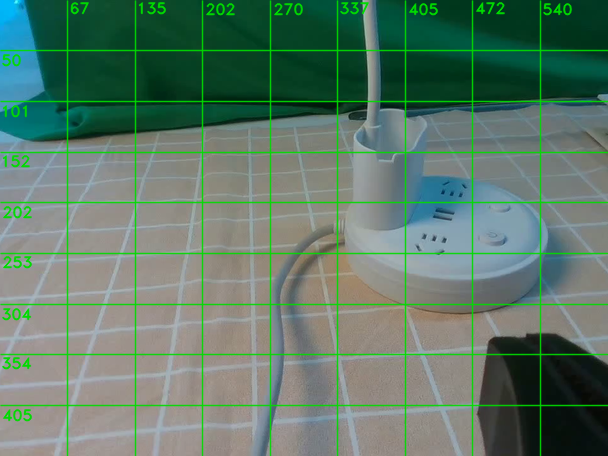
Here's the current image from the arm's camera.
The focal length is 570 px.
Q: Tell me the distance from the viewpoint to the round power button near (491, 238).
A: I'd say 360 mm.
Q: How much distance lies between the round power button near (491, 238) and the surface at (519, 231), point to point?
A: roughly 24 mm
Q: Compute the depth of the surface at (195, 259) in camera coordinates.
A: That's 412 mm.
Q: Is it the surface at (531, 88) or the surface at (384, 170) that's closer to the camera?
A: That would be the surface at (384, 170).
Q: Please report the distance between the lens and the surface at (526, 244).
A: 360 mm or so.
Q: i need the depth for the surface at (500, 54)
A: Close to 614 mm.
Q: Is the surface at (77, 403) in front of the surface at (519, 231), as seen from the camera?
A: yes
